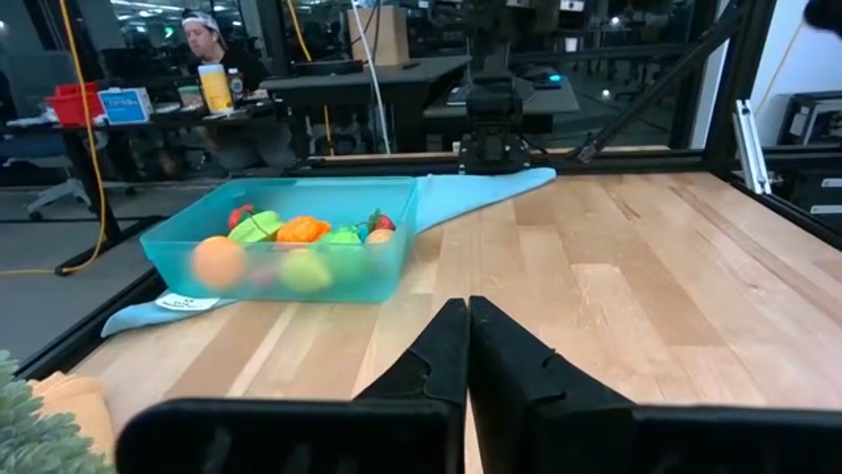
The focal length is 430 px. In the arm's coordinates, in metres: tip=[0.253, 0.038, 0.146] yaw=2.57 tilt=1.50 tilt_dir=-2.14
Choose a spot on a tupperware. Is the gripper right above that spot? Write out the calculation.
Tupperware: pixel (291, 269)
Going straight down, the gripper lands: below the picture
Gap right in the picture: about -0.141 m
Gap up in the picture: about 0.256 m
Picture right, in the arm's axes = (cos(yaw), sin(yaw)) = (cos(2.57), sin(2.57)) = (-0.841, 0.541)
Picture up, in the arm's axes = (-sin(yaw), cos(yaw)) = (-0.541, -0.841)
Move = gap right * picture right + gap up * picture up = -0.141 * (-0.841, 0.541) + 0.256 * (-0.541, -0.841) = (-0.020, -0.292) m
Goal = tip + move = (0.253, 0.038) + (-0.020, -0.292) = (0.233, -0.254) m
Distance to move = sqrt((-0.020)^2 + (-0.292)^2) = 0.293 m
Lined up (within 0.02 m)? 0.293 >= 0.02, so no
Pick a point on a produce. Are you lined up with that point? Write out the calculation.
Produce: pixel (303, 231)
Going straight down, the gripper lands: below the picture
Gap right in the picture: about -0.150 m
Gap up in the picture: about 0.334 m
Picture right, in the arm's axes = (cos(yaw), sin(yaw)) = (cos(2.57), sin(2.57)) = (-0.841, 0.541)
Picture up, in the arm's axes = (-sin(yaw), cos(yaw)) = (-0.541, -0.841)
Move = gap right * picture right + gap up * picture up = -0.150 * (-0.841, 0.541) + 0.334 * (-0.541, -0.841) = (-0.055, -0.362) m
Goal = tip + move = (0.253, 0.038) + (-0.055, -0.362) = (0.198, -0.324) m
Distance to move = sqrt((-0.055)^2 + (-0.362)^2) = 0.366 m
Lined up (within 0.02 m)? 0.366 >= 0.02, so no
